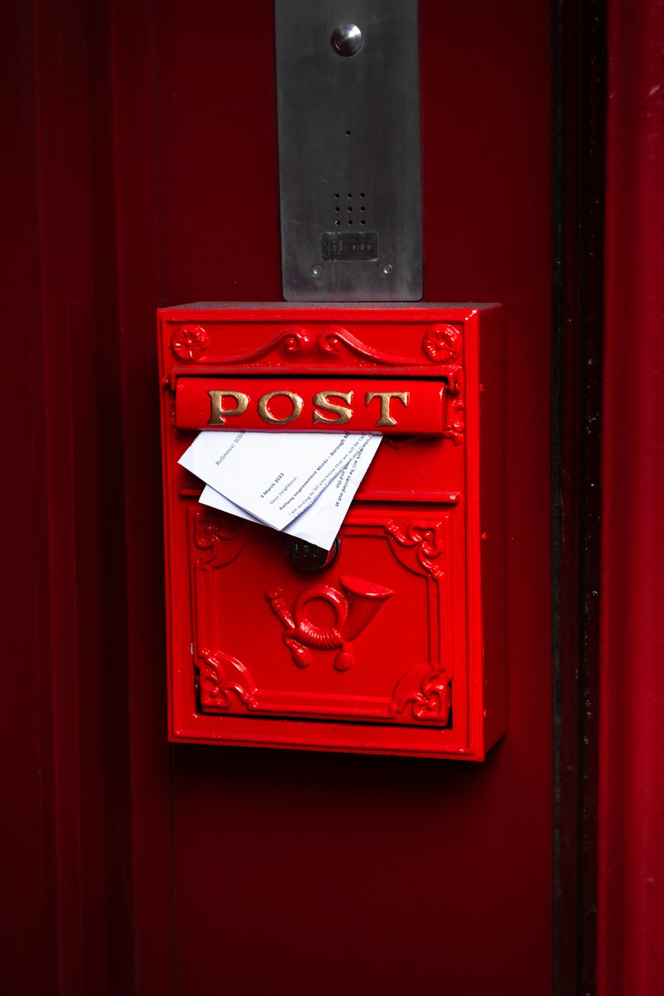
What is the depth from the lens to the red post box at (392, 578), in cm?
216.9
